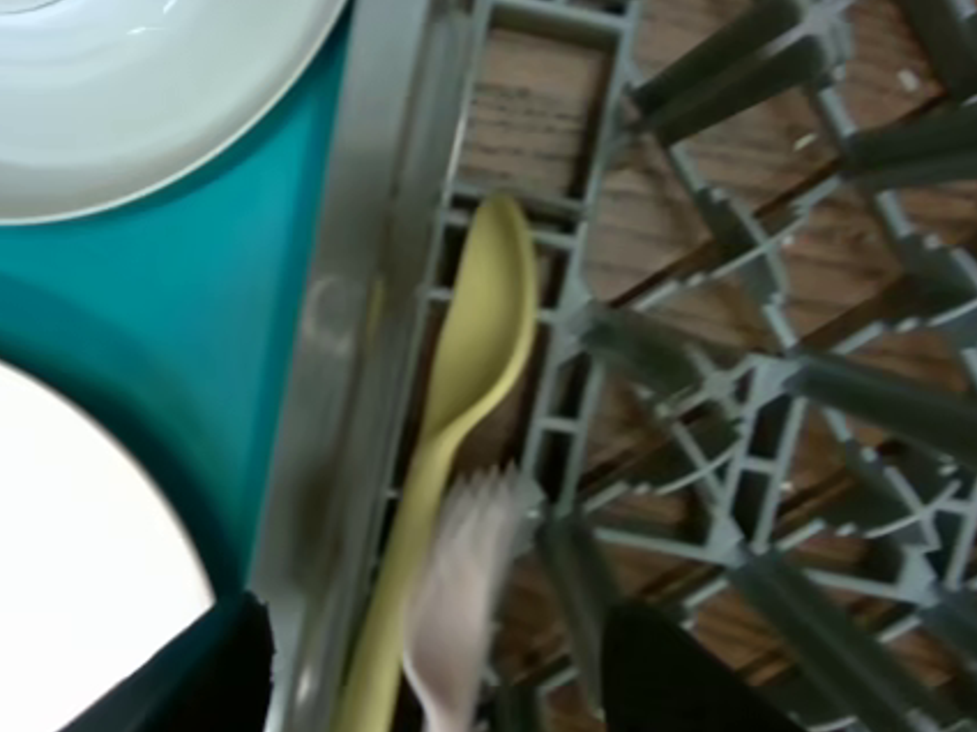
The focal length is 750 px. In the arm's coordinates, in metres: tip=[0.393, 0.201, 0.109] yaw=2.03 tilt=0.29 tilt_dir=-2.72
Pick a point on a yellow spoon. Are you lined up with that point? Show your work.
Yellow spoon: pixel (482, 348)
Going straight down, the gripper lands at: (431, 460)
Error right in the picture ≈ 0.011 m
Error up in the picture ≈ 0.027 m
Picture right, in the arm's axes = (cos(yaw), sin(yaw)) = (cos(2.03), sin(2.03)) = (-0.443, 0.896)
Picture up, in the arm's axes = (-sin(yaw), cos(yaw)) = (-0.896, -0.443)
Move = error right · picture right + error up · picture up = 0.011 · (-0.443, 0.896) + 0.027 · (-0.896, -0.443) = (-0.029, -0.002) m
New position = tip + move = (0.393, 0.201) + (-0.029, -0.002) = (0.364, 0.199) m
Distance to move = √((-0.029)² + (-0.002)²) = 0.029 m
Lined up (within 0.02 m)? 0.029 ≥ 0.02, so no
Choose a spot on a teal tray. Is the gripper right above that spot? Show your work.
Teal tray: pixel (134, 302)
Going straight down, the gripper lands at: (431, 460)
Error right in the picture ≈ -0.080 m
Error up in the picture ≈ 0.035 m
Picture right, in the arm's axes = (cos(yaw), sin(yaw)) = (cos(2.03), sin(2.03)) = (-0.443, 0.896)
Picture up, in the arm's axes = (-sin(yaw), cos(yaw)) = (-0.896, -0.443)
Move = error right · picture right + error up · picture up = -0.080 · (-0.443, 0.896) + 0.035 · (-0.896, -0.443) = (0.004, -0.087) m
New position = tip + move = (0.393, 0.201) + (0.004, -0.087) = (0.397, 0.114) m
Distance to move = √(0.004² + (-0.087)²) = 0.087 m
Lined up (within 0.02 m)? 0.087 ≥ 0.02, so no
